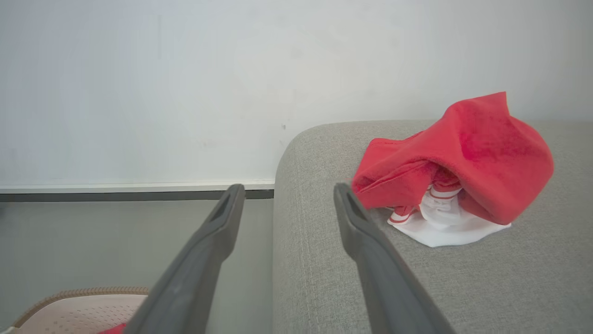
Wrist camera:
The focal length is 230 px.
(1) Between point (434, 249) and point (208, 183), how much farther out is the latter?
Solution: The difference in camera distance, point (208, 183) minus point (434, 249), is 467 mm.
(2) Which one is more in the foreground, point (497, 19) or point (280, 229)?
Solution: When point (497, 19) and point (280, 229) are compared by distance to the camera, the closer is point (280, 229).
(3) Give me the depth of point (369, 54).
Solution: The estimated depth of point (369, 54) from the camera is 460 mm.
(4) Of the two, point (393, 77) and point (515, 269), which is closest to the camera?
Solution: From the camera's viewpoint, the closer of point (393, 77) and point (515, 269) is point (515, 269).
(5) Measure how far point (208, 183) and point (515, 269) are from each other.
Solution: The direct distance between point (208, 183) and point (515, 269) works out to 670 mm.
